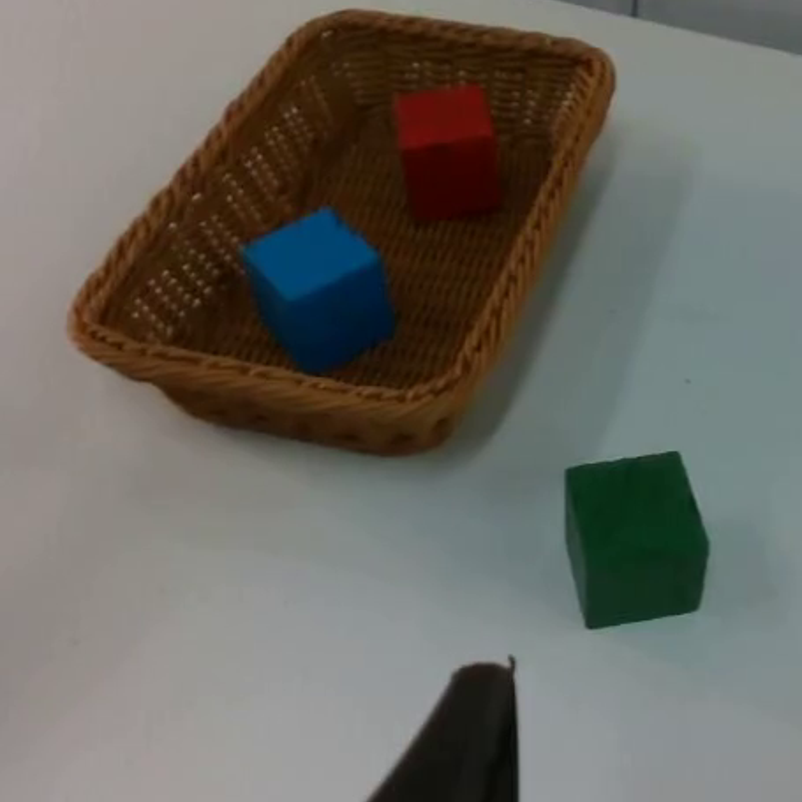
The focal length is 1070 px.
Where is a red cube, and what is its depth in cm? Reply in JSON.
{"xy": [448, 141], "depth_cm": 56.4}
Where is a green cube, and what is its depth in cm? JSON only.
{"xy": [637, 533], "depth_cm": 41.7}
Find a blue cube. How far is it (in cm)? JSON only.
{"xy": [319, 282], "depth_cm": 49.7}
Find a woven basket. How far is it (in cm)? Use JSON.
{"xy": [304, 141], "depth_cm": 62.5}
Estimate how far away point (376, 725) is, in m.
0.422
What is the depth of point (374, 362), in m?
0.534
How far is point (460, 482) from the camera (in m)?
0.499
